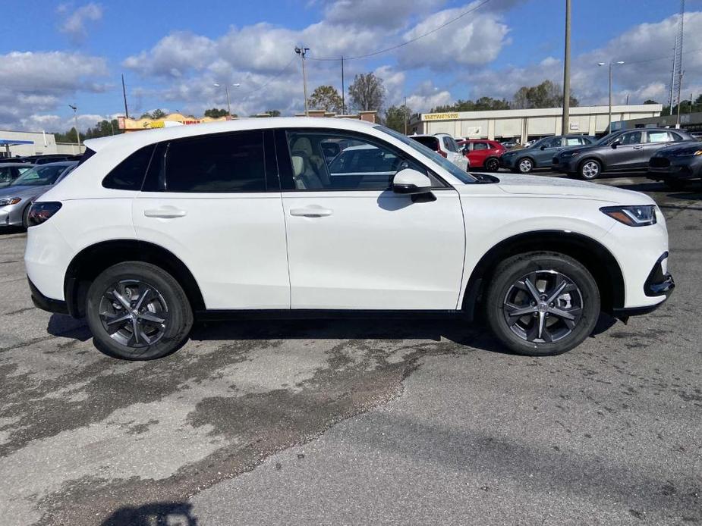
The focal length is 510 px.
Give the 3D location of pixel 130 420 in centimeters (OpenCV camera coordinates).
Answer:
(-142, 101, 331)

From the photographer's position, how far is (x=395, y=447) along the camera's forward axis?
2.88 m

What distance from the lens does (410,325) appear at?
478 cm

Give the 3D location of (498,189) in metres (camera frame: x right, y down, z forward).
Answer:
(1.11, -0.55, 3.85)

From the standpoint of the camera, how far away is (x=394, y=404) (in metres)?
3.37

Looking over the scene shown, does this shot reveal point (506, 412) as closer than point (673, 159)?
Yes

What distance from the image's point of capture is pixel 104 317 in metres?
4.15

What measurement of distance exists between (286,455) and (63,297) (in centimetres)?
242

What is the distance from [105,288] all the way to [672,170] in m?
13.0

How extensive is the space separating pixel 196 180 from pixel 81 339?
208 centimetres

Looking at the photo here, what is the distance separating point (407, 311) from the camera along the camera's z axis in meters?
3.90

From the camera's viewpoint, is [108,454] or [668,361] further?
[668,361]

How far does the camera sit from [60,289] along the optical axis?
4.07 metres

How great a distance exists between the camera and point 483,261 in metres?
3.75

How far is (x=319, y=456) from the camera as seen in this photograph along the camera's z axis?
9.29 feet

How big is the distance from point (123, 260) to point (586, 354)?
12.2 ft

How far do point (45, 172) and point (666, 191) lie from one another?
15889 millimetres

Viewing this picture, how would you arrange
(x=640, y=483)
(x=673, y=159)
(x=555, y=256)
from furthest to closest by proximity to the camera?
(x=673, y=159) > (x=555, y=256) > (x=640, y=483)

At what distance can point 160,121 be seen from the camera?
2145 centimetres

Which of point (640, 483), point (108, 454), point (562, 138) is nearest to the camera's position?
point (640, 483)

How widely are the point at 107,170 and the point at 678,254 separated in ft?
23.5

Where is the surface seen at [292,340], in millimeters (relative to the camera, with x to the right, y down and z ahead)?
(-515, 685, 4535)
